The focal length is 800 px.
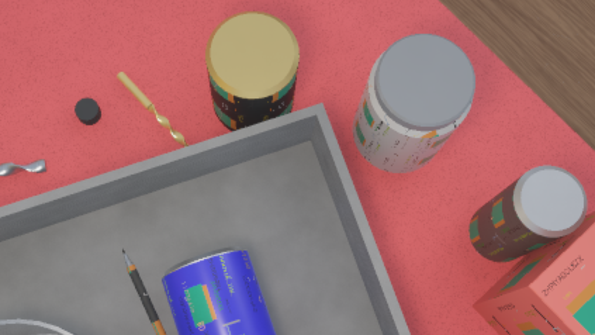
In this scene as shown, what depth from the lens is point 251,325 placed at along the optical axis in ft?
2.011

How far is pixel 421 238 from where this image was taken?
71.0cm

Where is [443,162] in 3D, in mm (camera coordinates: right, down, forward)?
(131, -4, 729)

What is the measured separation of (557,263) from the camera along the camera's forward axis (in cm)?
55.8

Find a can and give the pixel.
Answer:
(252, 69)

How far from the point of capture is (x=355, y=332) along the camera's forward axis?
26.88 inches

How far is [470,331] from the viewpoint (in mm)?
691

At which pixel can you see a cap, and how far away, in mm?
[87,111], 709 mm

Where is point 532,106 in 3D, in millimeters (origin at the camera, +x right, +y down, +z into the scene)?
(214, -56, 747)

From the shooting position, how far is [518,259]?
70.9 cm

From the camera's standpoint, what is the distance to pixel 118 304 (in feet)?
2.227

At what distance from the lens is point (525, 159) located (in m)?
0.733

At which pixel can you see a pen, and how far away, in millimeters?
[161,332], 667 millimeters
